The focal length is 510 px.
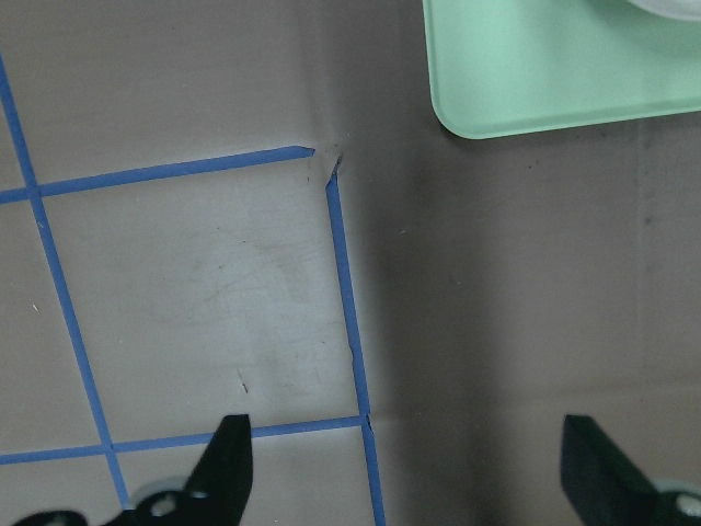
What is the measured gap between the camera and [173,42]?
0.388m

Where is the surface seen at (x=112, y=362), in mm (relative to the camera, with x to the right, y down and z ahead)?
(-216, 89, 450)

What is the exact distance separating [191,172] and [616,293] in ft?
1.195

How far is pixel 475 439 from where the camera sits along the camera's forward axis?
458mm

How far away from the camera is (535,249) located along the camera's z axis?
417 mm

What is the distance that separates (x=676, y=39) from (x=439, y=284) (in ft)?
0.837

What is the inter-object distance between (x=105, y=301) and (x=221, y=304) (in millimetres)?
101

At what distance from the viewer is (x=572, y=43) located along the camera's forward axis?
37.8 cm

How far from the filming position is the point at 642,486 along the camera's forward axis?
0.111 meters

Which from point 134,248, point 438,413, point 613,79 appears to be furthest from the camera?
point 438,413

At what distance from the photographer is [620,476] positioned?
11.4 cm

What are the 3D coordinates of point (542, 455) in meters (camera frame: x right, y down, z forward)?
(0.170, 0.175, 0.459)

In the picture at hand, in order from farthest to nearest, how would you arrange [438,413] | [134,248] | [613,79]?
[438,413] > [134,248] > [613,79]

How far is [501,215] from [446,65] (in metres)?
0.125

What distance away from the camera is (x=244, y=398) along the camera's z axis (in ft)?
1.492

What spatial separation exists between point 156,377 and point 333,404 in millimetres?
160

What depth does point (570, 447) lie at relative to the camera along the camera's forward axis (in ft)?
0.460

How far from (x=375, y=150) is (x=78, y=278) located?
274mm

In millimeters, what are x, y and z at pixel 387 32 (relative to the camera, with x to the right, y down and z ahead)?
(24, -174, 383)

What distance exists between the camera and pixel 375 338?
43.8 cm

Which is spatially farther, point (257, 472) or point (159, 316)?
point (257, 472)

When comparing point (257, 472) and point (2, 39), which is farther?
point (257, 472)

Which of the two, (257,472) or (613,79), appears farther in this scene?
(257,472)
